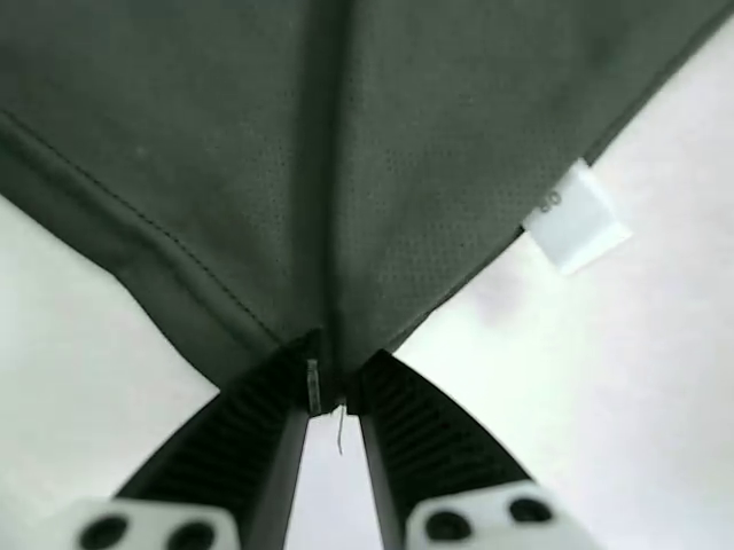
- Estimate depth: the spot at pixel x=82, y=430. In cm, please.
= 16
- Estimate depth: the spot at pixel x=100, y=101. In cm, please.
= 13
- Estimate depth: the spot at pixel x=197, y=100. In cm, please.
= 13
- Estimate depth: the spot at pixel x=727, y=471. In cm, please.
= 15
- Estimate depth: the spot at pixel x=78, y=360. In cm, please.
= 15
- Estimate depth: the spot at pixel x=554, y=520. In cm, please.
= 7
- Where along the depth axis is the spot at pixel x=68, y=488, counting from the camera? In cm, please.
= 16
- what is distance between the spot at pixel x=78, y=360 and the spot at pixel x=197, y=100
In cm, please.
= 8
